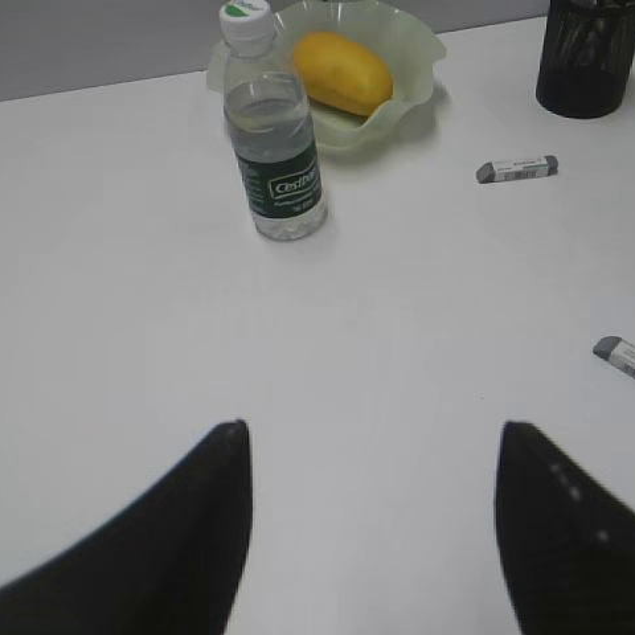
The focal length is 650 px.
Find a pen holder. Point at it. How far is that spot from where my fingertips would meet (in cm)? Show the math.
Where the fingertips would meet: pixel (370, 464), depth ≈ 12.0 cm
Pen holder: pixel (590, 33), depth ≈ 53.5 cm
Forward = object depth - fingertip depth = 53.5 - 12.0 = 41.5 cm
Right of the fingertips ≈ 18.7 cm
Down from the fingertips ≈ -24.3 cm
Total distance = √(forward² + right² + down²) = √(41.5² + 18.7² + (-24.3)²) = 51.6 cm
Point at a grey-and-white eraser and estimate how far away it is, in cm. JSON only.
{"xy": [631, 360], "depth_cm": 40.6}
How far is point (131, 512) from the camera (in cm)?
8.6
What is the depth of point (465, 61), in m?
0.67
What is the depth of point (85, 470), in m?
0.39
